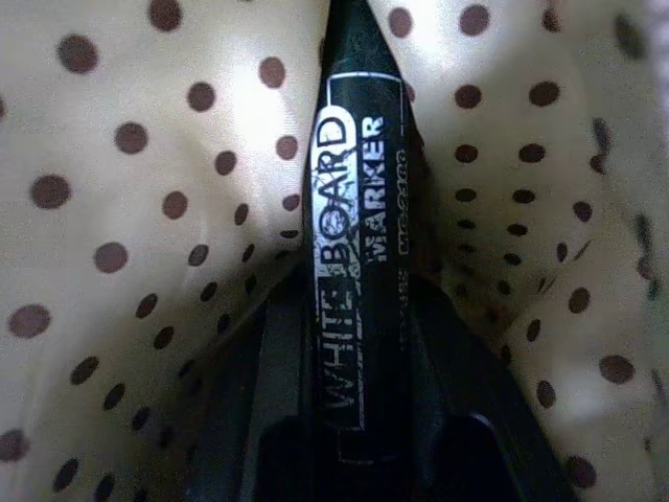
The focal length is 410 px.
how far away is the whiteboard marker near x=355, y=241 from the camera in this shot
A rough figure will do.
3 inches
What is the distance between the camera and the spot at pixel x=253, y=283?
A. 3 inches
B. 12 inches
C. 6 inches
D. 2 inches
A
Could you estimate how far the spot at pixel x=165, y=56 is from the camera? A rough figure will do.
2 inches
At what distance from the camera does the spot at pixel x=487, y=238 appear?
A. 7 inches
B. 3 inches
B
What is the direct line distance between the spot at pixel x=253, y=283 and the whiteboard marker near x=355, y=241?
A. 2 inches
B. 1 inch
B
Along the viewing direction, how far away is the spot at pixel x=539, y=195?
A. 3 inches
B. 2 inches
A
